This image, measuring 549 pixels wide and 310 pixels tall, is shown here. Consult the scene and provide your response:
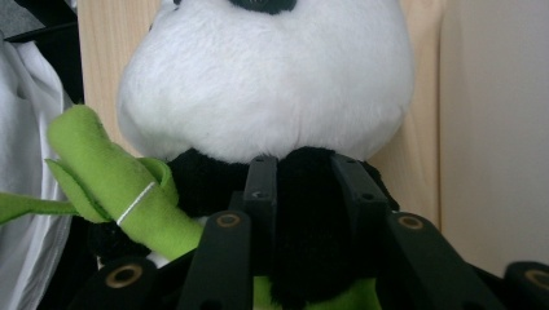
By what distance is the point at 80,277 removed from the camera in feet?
0.95

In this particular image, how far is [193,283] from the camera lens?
51mm

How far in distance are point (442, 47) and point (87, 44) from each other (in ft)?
0.84

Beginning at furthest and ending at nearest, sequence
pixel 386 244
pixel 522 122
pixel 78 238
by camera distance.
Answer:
pixel 78 238 > pixel 522 122 > pixel 386 244

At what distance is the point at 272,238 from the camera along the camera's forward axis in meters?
0.08

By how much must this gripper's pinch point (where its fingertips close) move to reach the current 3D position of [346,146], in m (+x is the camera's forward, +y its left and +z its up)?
(0.017, -0.024, 0.013)

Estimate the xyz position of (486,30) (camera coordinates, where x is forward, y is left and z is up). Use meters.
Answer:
(0.193, -0.147, 0.087)

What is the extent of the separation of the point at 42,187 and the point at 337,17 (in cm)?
28.5

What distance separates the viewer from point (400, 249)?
0.200ft

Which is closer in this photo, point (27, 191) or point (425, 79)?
point (425, 79)

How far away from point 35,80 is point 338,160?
0.33 meters

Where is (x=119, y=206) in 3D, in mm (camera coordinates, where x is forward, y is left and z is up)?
(90, 49, -16)

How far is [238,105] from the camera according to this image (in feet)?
0.35

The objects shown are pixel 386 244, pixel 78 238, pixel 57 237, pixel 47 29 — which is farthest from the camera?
pixel 47 29

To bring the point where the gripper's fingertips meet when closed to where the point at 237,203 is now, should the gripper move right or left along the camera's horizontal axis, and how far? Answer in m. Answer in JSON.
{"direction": "left", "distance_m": 0.020}

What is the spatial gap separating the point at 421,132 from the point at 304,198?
0.443 ft

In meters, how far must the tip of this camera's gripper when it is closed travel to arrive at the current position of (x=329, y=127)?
0.03

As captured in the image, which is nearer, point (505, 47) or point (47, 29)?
point (505, 47)

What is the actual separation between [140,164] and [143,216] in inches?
0.81

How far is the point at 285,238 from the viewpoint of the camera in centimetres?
8.7

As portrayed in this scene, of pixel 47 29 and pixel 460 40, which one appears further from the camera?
pixel 47 29

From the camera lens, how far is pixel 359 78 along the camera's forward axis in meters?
0.12

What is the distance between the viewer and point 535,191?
183mm

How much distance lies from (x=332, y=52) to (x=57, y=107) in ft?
0.92

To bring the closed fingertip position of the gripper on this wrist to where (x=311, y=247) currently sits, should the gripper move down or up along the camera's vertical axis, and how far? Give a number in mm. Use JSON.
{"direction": "down", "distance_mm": 19}

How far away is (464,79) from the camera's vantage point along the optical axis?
19.1 cm

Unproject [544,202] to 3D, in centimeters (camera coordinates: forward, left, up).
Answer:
(18.2, -17.6, -3.0)
